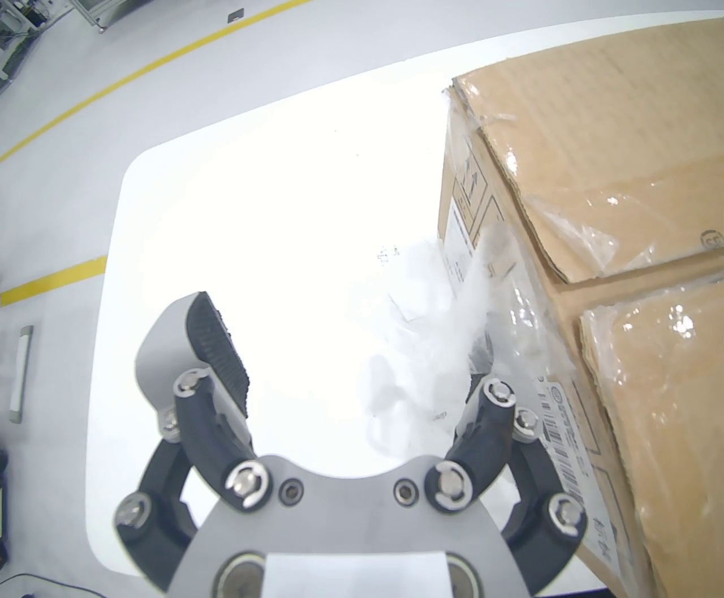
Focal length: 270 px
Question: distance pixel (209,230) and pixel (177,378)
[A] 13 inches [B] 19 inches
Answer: A

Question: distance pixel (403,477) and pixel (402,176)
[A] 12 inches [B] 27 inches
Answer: A

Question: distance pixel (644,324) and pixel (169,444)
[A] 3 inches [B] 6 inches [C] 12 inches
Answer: B

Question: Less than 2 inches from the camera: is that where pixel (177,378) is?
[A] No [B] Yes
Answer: A

